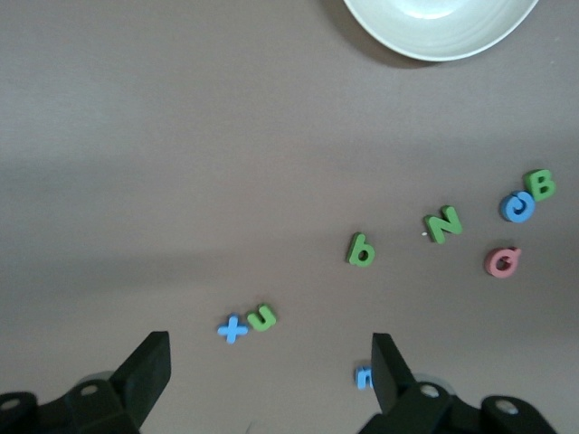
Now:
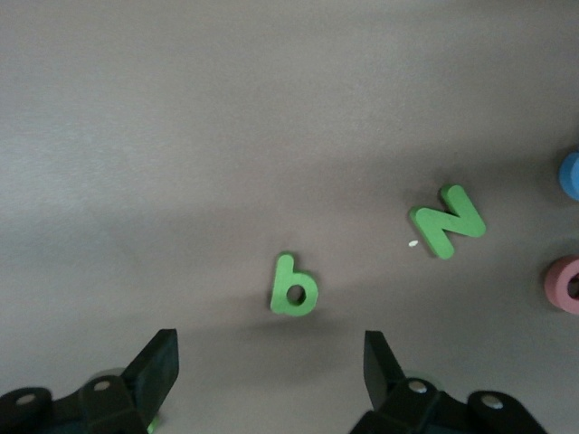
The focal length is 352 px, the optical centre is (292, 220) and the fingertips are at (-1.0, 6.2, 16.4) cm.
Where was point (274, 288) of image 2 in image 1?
[353, 251]
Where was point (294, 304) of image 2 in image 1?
[361, 260]
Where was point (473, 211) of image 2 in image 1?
[457, 220]
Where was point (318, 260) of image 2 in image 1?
[376, 238]
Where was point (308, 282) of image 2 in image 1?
[370, 249]
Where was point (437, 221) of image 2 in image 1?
[439, 224]
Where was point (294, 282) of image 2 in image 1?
[363, 249]
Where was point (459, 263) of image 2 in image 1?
[446, 246]
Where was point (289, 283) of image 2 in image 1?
[361, 249]
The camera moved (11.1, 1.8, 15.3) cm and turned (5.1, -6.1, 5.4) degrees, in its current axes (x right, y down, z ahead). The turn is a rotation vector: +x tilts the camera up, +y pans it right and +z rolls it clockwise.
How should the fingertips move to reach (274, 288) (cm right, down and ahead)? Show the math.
Match in image 1: (353, 251)
Lens distortion: small
Corrected for the turn = (353, 251) rotated by (-5.1, 6.1, -5.4) degrees = (398, 276)
Parallax in x = 398 − 274 = 124 px
Pixels from centre = 398 − 292 = 106 px
Depth = (focal length × move right − pixels from centre × move ahead) ÷ parallax = (352 × 11.1 − 106 × 15.3) ÷ 124 = (3907.2 − 1621.8) ÷ 124 = 2285.4 ÷ 124 = 18.4 cm
Right of the camera = (x − centre x) × depth ÷ focal length = (274 − 292) × 18.4 ÷ 352 = -0.9 cm
Down from the camera = (y − centre y) × depth ÷ focal length = (288 − 220) × 18.4 ÷ 352 = 3.6 cm
From the fingertips = (right, down, depth) − fingertips = (-0.9, 3.6, 18.4) − (-1.0, 6.2, 16.4) = (0.1, -2.6, 2.0) cm
Between the fingers? no
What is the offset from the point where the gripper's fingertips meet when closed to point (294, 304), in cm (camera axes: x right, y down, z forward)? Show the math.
Match in image 1: (361, 260)
Lens distortion: small
Corrected for the turn = (361, 260) rotated by (-5.1, 6.1, -5.4) degrees = (407, 285)
Parallax in x = 407 − 294 = 113 px
Pixels from centre = 407 − 292 = 115 px
Depth = (focal length × move right − pixels from centre × move ahead) ÷ parallax = (352 × 11.1 − 115 × 15.3) ÷ 113 = (3907.2 − 1759.5) ÷ 113 = 2147.7 ÷ 113 = 19.0 cm
Right of the camera = (x − centre x) × depth ÷ focal length = (294 − 292) × 19.0 ÷ 352 = 0.1 cm
Down from the camera = (y − centre y) × depth ÷ focal length = (304 − 220) × 19.0 ÷ 352 = 4.5 cm
From the fingertips = (right, down, depth) − fingertips = (0.1, 4.5, 19.0) − (-1.0, 6.2, 16.4) = (1.1, -1.7, 2.6) cm
Between the fingers? no
